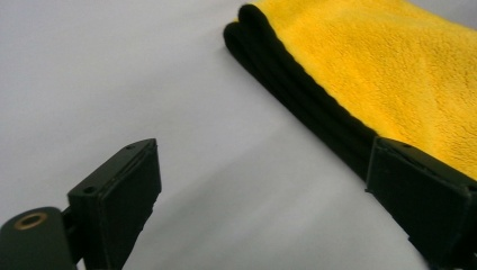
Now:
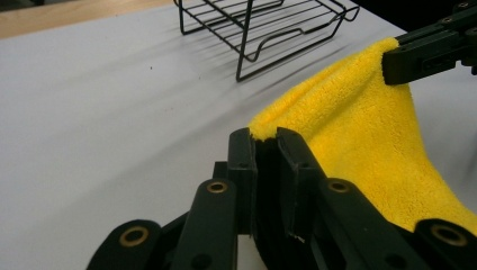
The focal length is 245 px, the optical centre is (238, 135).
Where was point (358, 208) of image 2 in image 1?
on the gripper
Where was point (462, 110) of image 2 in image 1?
out of view
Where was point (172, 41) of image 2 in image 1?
out of view
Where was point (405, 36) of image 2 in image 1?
moved
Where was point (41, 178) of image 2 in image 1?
[107, 20]
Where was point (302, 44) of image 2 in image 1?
out of view
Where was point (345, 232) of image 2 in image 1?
on the gripper
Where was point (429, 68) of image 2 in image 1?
moved
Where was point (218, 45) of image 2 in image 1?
out of view
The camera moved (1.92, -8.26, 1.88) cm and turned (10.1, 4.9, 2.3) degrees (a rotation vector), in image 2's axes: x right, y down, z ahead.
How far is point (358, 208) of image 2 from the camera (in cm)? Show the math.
In image 1: it moves with the camera, so can't triangulate
Estimated depth ≈ 5.9 cm
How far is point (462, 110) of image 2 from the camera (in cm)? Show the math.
In image 1: out of view, so can't triangulate
Estimated depth ≈ 30.6 cm
